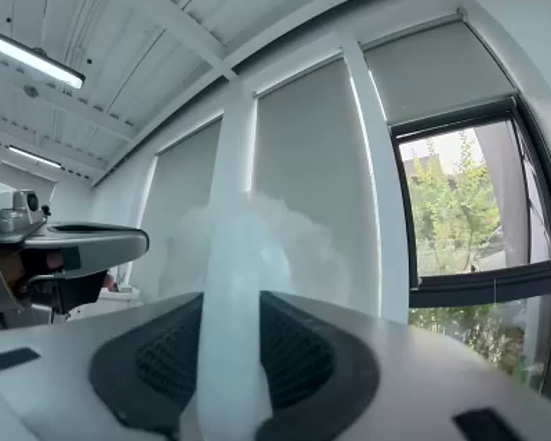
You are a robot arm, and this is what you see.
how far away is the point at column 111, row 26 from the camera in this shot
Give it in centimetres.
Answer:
90 centimetres
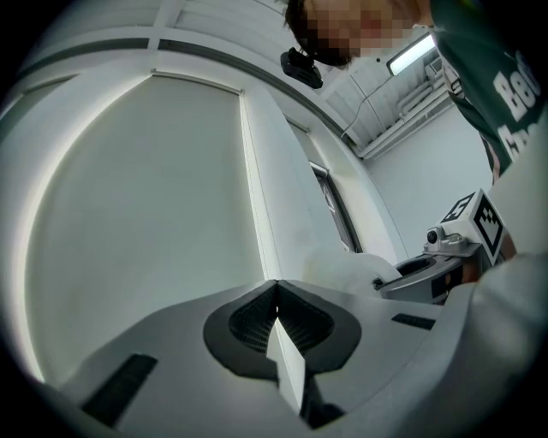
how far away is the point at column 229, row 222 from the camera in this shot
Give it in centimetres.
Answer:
36 centimetres
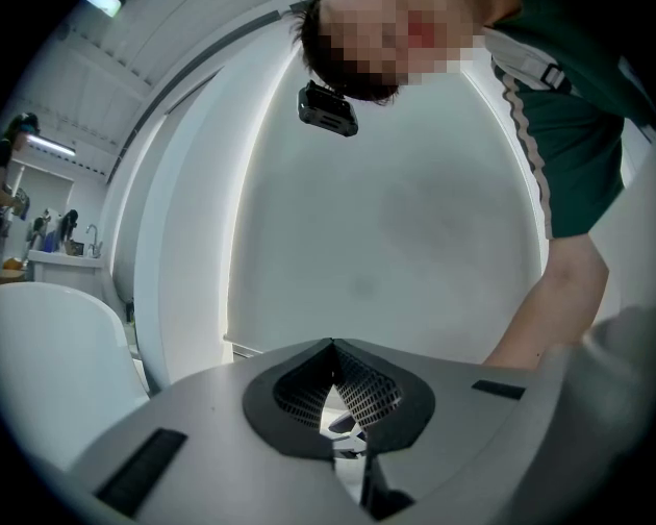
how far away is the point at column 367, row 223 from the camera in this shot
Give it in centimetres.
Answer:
34 centimetres
